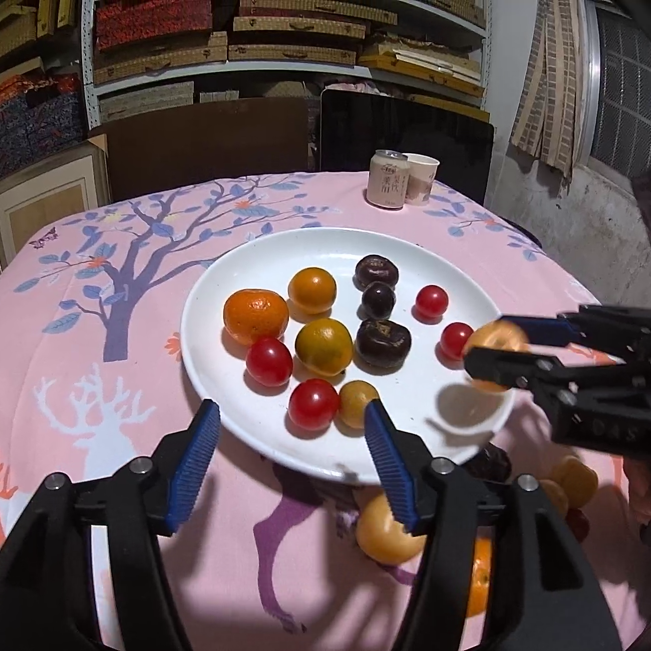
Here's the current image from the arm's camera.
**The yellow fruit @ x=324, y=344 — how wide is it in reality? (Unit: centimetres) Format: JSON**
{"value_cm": 3.5}

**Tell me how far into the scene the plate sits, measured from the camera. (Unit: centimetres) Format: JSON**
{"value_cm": 19.6}

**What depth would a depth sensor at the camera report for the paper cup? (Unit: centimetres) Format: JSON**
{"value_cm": 42.2}

